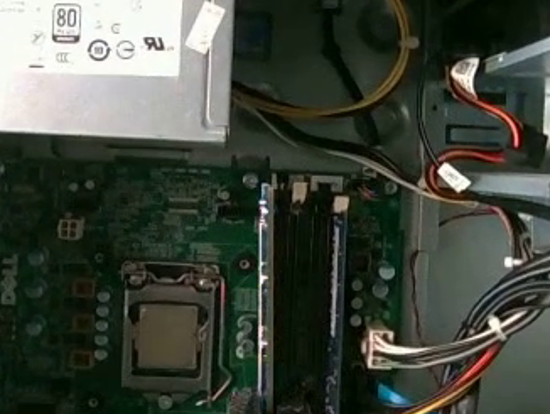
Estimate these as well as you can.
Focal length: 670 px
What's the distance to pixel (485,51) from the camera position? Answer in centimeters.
28.8 centimeters.

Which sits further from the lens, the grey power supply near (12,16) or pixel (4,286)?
Pixel (4,286).

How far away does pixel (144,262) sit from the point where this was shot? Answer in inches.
13.5 inches.

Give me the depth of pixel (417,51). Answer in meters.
0.357 meters.

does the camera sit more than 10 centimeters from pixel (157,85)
Yes.

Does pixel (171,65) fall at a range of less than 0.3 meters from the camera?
Yes.

